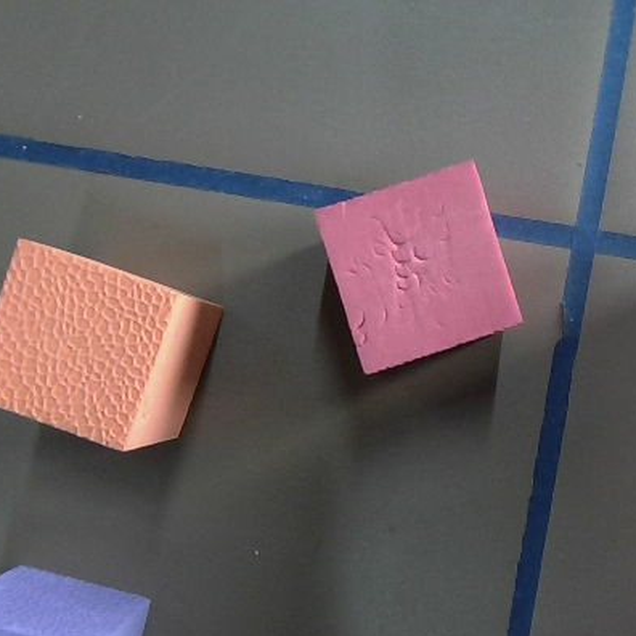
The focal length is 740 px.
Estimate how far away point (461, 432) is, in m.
0.323
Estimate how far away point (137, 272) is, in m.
0.322
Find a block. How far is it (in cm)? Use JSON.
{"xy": [95, 349], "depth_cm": 26.3}
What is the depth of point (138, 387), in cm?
26.3
